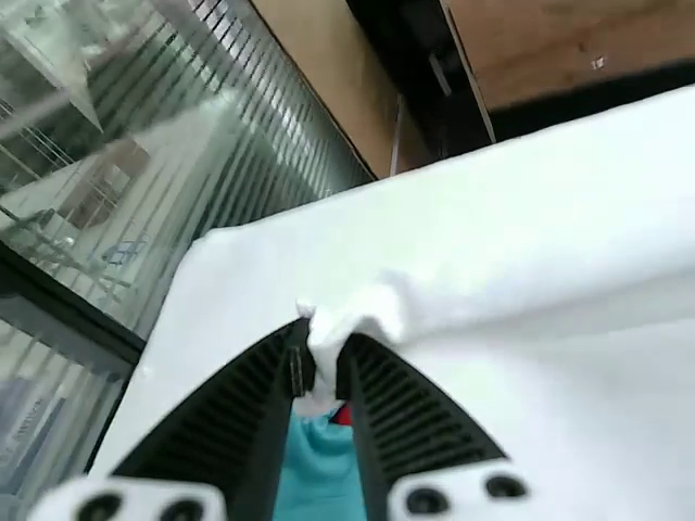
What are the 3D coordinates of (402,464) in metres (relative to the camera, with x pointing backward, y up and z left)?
(-0.083, -0.035, -0.011)

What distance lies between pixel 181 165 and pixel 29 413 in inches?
17.16

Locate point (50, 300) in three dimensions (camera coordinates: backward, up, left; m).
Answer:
(-0.545, -0.051, 0.313)

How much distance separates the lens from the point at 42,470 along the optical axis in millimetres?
501

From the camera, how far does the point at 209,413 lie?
0.093 m

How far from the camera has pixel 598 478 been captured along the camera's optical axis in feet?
0.961

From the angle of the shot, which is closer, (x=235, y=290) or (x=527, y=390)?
(x=527, y=390)

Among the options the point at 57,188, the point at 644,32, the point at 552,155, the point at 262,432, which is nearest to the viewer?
the point at 262,432

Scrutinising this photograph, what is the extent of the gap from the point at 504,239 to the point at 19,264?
1.601 ft

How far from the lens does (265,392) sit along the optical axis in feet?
0.336

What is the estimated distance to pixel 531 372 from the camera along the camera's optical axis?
0.348 metres

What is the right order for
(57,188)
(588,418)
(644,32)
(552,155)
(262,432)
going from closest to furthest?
(262,432)
(588,418)
(552,155)
(57,188)
(644,32)

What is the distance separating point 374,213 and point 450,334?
170 millimetres

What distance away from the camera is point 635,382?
31.4cm

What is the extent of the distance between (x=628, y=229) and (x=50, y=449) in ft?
1.903

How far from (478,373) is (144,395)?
0.326 meters

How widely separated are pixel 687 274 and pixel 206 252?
47.8 cm

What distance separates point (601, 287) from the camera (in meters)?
0.361

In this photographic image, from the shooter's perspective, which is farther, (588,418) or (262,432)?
(588,418)

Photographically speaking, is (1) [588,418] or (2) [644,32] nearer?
(1) [588,418]

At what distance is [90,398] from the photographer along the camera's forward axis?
56.0 cm

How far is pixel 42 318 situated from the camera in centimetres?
54.7

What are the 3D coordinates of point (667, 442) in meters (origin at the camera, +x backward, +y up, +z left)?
(-0.288, -0.110, -0.193)
